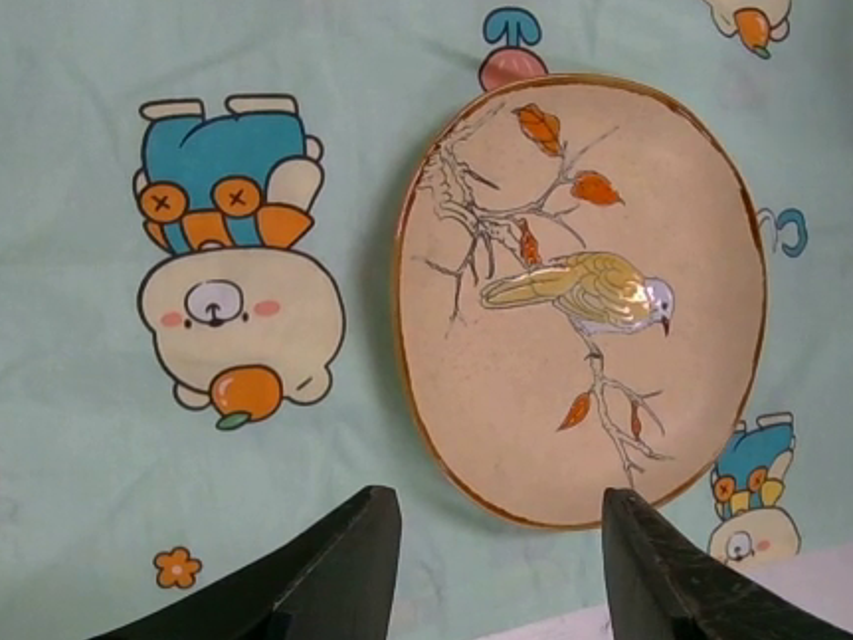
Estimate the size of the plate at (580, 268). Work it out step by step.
Physical size: about 19.5 cm
Edge pixels: (579, 76), (579, 528)
Size in pixels = 528 - 76 = 452 px
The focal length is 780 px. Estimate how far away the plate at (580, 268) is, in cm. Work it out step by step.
Distance = focal length * physical size / size in pixels = 780 * 19.5 / 452 = 33.7 cm
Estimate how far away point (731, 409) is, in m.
0.39
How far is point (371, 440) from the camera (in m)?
0.32
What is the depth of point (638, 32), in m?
0.36
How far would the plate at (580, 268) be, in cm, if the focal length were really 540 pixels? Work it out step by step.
Distance = focal length * physical size / size in pixels = 540 * 19.5 / 452 = 23.3 cm
